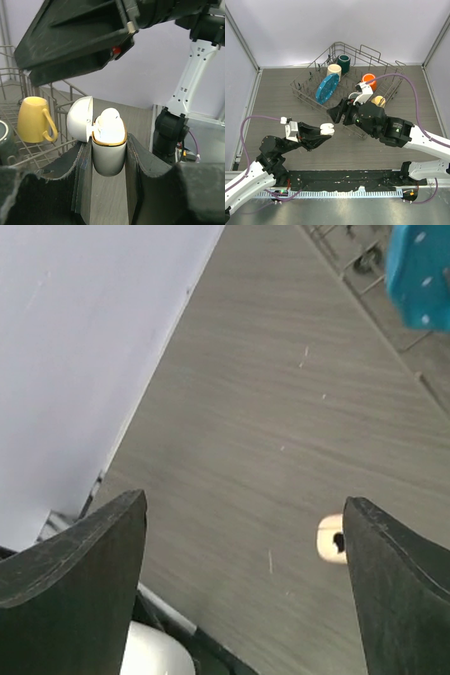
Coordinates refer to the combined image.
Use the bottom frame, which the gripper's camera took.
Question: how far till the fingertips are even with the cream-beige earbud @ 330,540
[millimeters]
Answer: approximately 146 mm

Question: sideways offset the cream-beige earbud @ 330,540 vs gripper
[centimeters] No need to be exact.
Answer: right 7 cm

